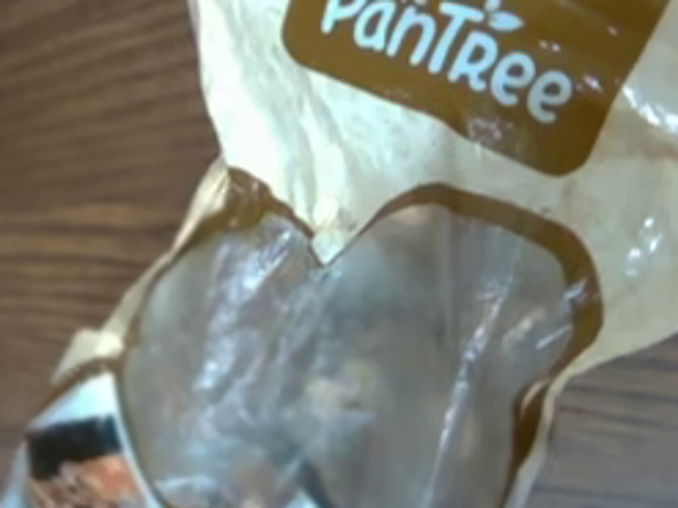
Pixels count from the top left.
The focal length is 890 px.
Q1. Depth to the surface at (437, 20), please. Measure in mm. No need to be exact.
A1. 169mm.

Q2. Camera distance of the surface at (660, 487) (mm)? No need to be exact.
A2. 216mm.

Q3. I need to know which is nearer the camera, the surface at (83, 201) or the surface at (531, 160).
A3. The surface at (531, 160).

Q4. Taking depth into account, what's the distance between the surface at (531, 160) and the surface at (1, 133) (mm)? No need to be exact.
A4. 180mm.

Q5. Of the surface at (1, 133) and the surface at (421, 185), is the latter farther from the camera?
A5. No.

